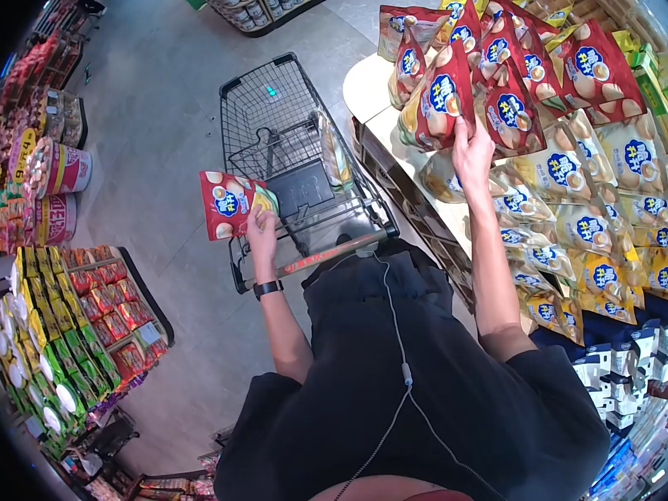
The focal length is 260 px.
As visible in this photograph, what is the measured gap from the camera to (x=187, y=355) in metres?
1.870

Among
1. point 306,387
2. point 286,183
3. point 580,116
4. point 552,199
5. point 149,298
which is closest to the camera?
point 306,387

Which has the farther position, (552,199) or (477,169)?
(552,199)

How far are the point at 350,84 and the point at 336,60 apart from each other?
3.447 ft

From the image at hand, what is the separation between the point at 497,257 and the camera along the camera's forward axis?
1.158ft

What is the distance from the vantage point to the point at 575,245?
0.473 metres

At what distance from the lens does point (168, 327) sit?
1811mm

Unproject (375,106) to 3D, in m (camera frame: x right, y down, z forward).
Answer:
(0.125, -0.462, 0.726)

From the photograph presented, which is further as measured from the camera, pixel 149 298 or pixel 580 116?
pixel 149 298

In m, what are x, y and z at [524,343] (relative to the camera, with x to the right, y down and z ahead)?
(0.272, 0.139, 0.280)

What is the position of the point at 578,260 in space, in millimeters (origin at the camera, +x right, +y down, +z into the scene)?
(720, 39, 502)

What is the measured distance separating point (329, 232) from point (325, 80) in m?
0.989

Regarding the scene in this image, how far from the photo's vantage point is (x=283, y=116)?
104.6cm

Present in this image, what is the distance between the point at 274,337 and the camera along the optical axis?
1.536 ft

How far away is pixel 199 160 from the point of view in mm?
1584

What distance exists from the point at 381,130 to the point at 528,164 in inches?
17.87

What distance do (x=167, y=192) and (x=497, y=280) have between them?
2136mm

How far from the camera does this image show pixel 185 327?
1799mm

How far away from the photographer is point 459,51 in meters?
0.312

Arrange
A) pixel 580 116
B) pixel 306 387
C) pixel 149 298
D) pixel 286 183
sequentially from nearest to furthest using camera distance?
pixel 306 387, pixel 580 116, pixel 286 183, pixel 149 298

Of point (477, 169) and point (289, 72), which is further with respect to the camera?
point (289, 72)

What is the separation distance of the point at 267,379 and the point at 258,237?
283mm

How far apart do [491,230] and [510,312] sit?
144mm
